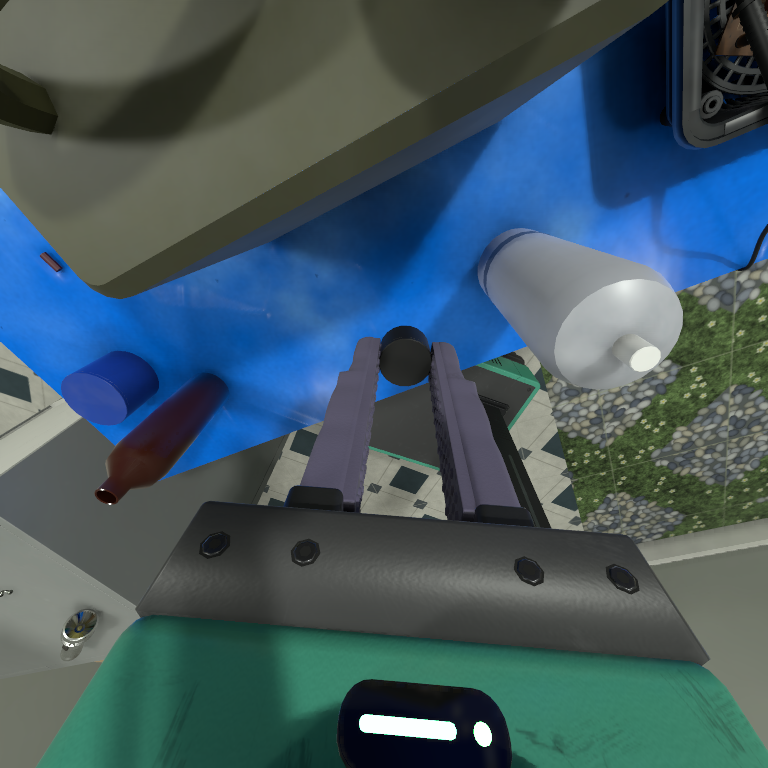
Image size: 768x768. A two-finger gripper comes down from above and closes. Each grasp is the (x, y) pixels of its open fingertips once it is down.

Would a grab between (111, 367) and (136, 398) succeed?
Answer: No

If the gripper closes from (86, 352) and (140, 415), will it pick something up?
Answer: Yes

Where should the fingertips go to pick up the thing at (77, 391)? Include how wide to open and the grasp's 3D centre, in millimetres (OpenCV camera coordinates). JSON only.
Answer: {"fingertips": [[81, 354], [148, 413]], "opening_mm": 86, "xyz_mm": [-296, 1, 367]}

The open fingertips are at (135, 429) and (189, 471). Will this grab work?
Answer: No

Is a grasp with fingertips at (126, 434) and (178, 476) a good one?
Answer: No

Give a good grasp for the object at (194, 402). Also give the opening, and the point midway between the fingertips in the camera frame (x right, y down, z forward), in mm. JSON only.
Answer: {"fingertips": [[110, 443], [162, 484]], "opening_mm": 52, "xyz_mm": [-205, 68, 275]}

